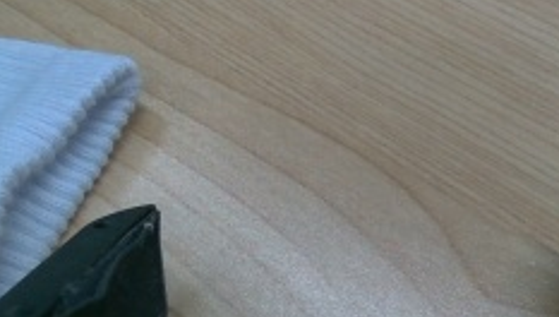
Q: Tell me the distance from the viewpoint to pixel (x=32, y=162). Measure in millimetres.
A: Roughly 108 mm from the viewpoint.
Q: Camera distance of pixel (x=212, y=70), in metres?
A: That's 0.136 m.
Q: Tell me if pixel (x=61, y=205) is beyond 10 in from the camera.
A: No
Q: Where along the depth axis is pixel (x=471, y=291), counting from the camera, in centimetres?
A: Roughly 9.8 cm from the viewpoint.
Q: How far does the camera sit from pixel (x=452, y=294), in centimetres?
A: Looks like 9.8 cm.
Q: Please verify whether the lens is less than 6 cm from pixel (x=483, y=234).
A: No
